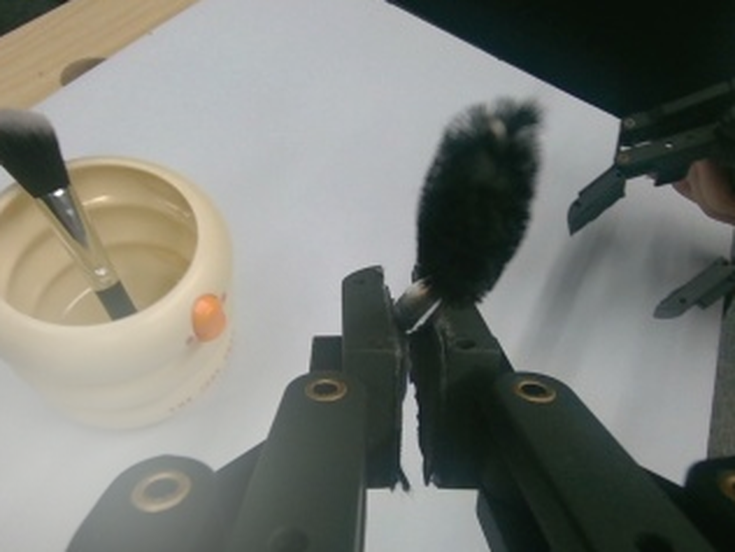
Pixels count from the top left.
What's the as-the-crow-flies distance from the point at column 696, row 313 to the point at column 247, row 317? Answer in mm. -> It's about 324 mm.
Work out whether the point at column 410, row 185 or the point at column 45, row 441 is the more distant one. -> The point at column 410, row 185 is deeper.
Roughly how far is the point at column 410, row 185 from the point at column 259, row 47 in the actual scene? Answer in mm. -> approx 180 mm
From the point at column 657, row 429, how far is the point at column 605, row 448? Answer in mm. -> Best guess: 310 mm.
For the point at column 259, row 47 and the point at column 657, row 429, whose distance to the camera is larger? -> That's the point at column 259, row 47.
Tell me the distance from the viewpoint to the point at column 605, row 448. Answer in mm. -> That's 62 mm.
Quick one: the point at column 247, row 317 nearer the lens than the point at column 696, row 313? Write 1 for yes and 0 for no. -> 1
